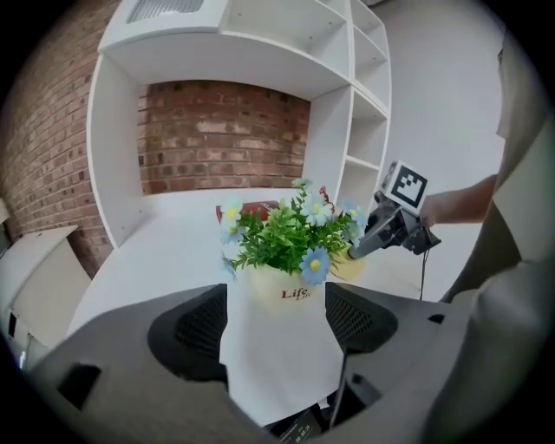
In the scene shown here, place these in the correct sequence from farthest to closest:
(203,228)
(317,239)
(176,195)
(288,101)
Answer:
(288,101) → (176,195) → (203,228) → (317,239)

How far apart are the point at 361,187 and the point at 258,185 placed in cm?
52.8

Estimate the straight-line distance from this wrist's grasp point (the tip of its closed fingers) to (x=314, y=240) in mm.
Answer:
56

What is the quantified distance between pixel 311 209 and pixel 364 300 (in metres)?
0.095

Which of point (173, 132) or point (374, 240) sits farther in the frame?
point (173, 132)

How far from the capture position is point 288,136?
585 millimetres

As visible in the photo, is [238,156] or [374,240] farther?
[238,156]

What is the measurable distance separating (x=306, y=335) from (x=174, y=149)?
709 millimetres

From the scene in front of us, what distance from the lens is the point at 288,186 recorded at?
0.706 m

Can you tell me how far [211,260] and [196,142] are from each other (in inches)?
19.24

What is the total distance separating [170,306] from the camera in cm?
4.2

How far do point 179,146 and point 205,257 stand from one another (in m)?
0.482

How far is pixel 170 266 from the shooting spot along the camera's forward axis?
0.742 feet

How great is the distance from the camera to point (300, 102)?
1.711 feet

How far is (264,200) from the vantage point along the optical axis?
1.941 ft

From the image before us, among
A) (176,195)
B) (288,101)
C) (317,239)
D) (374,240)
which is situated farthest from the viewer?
(288,101)

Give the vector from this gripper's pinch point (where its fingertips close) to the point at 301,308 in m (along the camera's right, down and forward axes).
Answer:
(0.030, 0.091, 0.081)

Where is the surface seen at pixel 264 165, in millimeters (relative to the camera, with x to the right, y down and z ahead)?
(-66, -271, 607)

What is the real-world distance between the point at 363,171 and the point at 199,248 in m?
0.759

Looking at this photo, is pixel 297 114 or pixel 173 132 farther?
pixel 297 114

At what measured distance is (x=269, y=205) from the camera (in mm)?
513

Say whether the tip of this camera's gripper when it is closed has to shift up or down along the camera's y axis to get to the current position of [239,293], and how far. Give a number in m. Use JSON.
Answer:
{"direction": "down", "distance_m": 0.074}

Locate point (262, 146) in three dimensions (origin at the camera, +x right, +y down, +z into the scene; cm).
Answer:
(-7.6, -34.9, 56.1)

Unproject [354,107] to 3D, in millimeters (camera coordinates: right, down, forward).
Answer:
(326, -487, 412)

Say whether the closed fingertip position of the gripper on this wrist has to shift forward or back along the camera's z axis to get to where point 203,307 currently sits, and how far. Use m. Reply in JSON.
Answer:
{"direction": "back", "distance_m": 0.055}

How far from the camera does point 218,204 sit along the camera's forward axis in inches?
20.15

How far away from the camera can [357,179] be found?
616 mm
